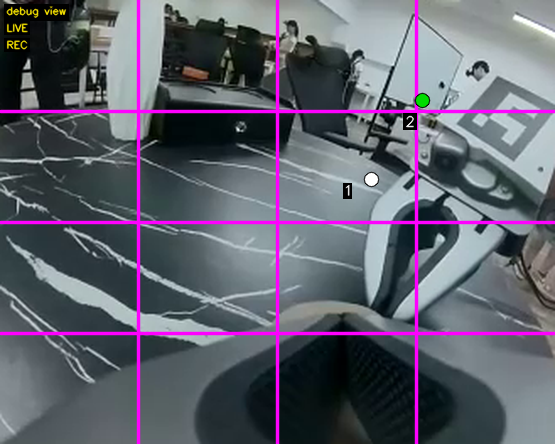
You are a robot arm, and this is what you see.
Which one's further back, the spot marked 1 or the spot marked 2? spot marked 2
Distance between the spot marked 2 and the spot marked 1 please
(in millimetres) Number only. 2918
